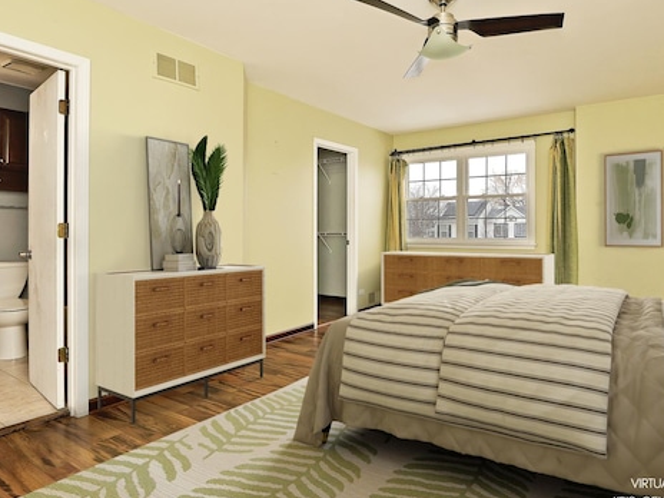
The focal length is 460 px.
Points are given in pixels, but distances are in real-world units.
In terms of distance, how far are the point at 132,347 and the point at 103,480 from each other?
0.78m

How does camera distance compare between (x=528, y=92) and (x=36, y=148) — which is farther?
(x=528, y=92)

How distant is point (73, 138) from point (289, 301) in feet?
8.53

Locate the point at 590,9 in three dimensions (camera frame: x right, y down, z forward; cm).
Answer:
(163, -151, 267)

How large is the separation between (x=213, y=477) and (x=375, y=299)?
426 centimetres

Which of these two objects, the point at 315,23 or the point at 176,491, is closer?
the point at 176,491

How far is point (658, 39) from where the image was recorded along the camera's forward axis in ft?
9.96

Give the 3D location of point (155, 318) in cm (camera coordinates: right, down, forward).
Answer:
(-104, 41, 286)

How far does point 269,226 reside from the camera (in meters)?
4.63

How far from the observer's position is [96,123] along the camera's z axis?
2.97 m

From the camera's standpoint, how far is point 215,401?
3039mm

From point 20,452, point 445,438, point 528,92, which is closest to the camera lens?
point 445,438

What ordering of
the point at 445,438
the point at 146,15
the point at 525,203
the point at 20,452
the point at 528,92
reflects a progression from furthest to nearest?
the point at 525,203
the point at 528,92
the point at 146,15
the point at 20,452
the point at 445,438

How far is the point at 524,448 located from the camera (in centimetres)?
174

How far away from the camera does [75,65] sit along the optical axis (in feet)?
9.36

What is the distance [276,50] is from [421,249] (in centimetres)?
347

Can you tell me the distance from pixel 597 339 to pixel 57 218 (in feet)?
9.69

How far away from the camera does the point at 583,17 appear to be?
278 cm

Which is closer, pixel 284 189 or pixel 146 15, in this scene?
pixel 146 15

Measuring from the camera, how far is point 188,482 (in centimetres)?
207

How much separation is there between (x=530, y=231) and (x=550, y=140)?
108 centimetres

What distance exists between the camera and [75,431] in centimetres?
269

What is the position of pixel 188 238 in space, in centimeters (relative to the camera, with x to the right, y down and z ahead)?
(-102, -8, 342)
